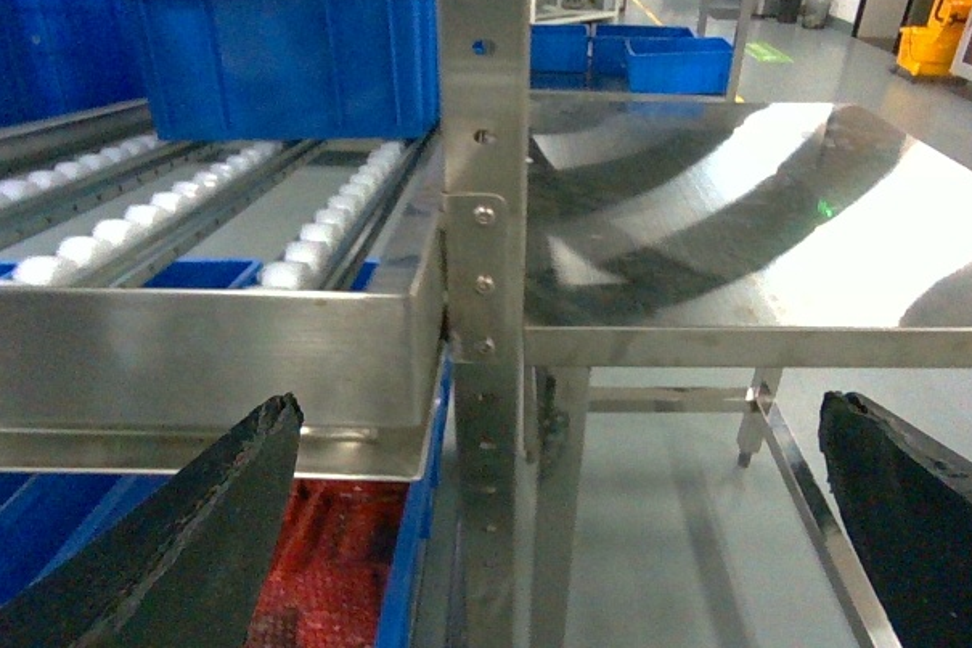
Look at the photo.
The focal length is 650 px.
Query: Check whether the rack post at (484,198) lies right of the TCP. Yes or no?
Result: No.
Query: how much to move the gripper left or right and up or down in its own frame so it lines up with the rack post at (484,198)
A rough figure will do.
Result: Left: 21 millimetres / down: 76 millimetres.
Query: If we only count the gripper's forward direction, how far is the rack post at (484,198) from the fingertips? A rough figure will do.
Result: 266 millimetres.
